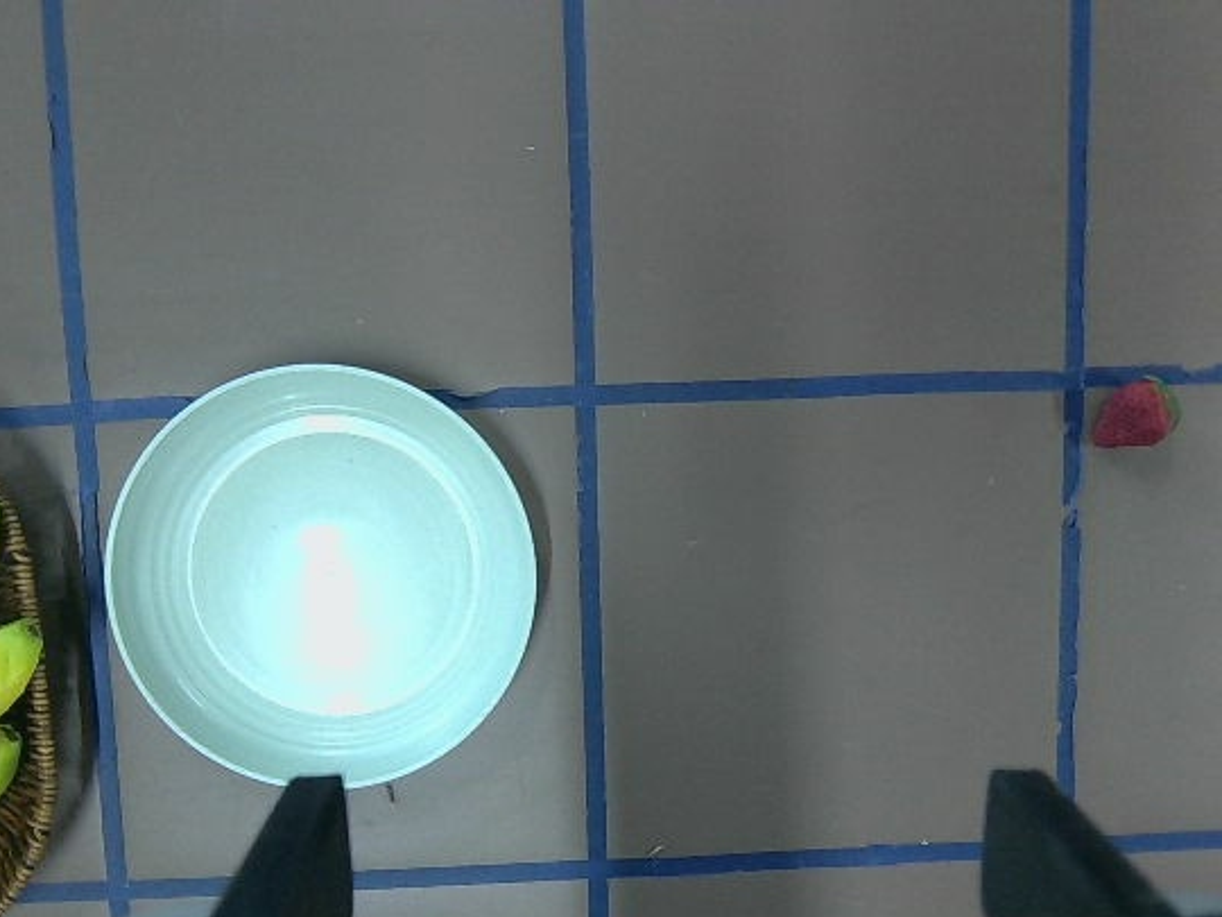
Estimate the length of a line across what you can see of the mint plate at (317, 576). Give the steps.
Physical span ≈ 19.6 cm
Opposite edges: (107, 576), (535, 576)
Span in pixels = 535 − 107 = 428 px
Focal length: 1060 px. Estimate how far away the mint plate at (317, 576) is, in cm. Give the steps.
Distance from the camera = focal length × physical span ÷ span in pixels = 1060 × 19.6 ÷ 428 = 48.5 cm
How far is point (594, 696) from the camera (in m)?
0.524
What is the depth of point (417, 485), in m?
0.504
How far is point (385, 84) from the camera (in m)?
0.489
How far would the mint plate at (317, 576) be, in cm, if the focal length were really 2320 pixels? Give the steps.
Distance from the camera = focal length × physical span ÷ span in pixels = 2320 × 19.6 ÷ 428 = 106.2 cm
